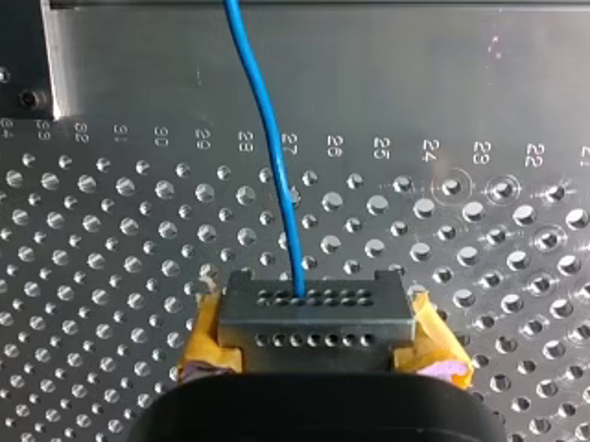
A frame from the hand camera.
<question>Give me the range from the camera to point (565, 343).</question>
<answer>24.0 cm</answer>
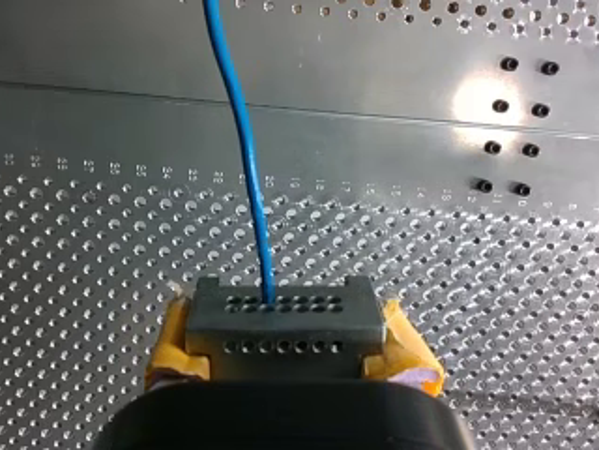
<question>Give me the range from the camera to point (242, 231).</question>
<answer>45.3 cm</answer>
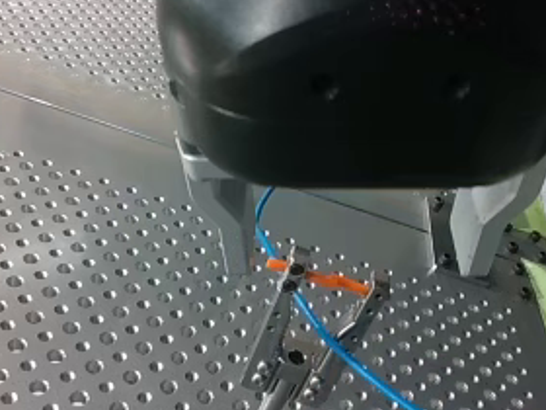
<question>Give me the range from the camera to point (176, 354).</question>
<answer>33.8 cm</answer>
